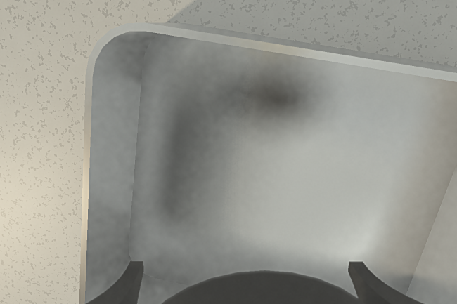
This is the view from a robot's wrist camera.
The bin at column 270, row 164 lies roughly 6.1 inches from the fingertips.
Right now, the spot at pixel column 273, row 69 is 6.4 inches from the gripper tips.
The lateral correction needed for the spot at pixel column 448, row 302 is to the right.
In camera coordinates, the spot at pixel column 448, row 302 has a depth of 9.9 inches.
